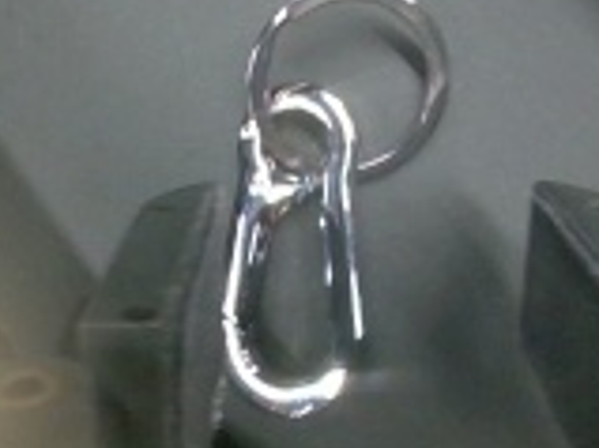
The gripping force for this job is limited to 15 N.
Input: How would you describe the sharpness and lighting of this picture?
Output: Blurry and dimly lit
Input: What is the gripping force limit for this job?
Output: The gripping force limit is 15 N.
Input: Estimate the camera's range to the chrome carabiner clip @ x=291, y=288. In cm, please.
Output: 12.9 centimetres.
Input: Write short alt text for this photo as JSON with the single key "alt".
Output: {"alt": "A clip with a round ring through its top, on a plain grey surface between two dark gripper jaws"}
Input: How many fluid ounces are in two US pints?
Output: 32 fluid ounces
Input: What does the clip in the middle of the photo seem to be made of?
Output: It seems to be made of shiny, polished metal.
